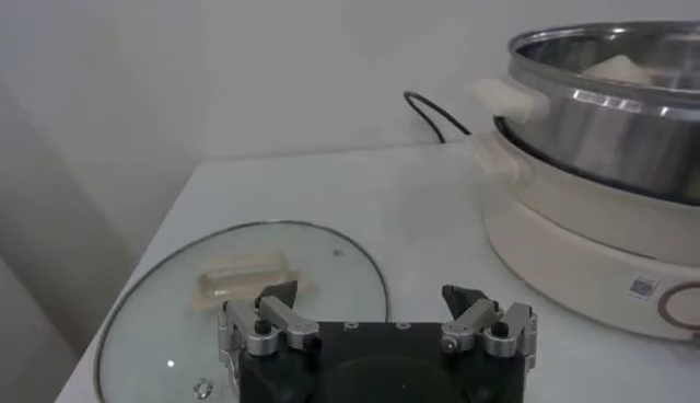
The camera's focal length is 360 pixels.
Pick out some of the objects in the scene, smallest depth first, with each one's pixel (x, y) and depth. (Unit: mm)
1. stainless steel steamer pot: [625, 136]; 259 mm
2. glass lid: [154, 346]; 331 mm

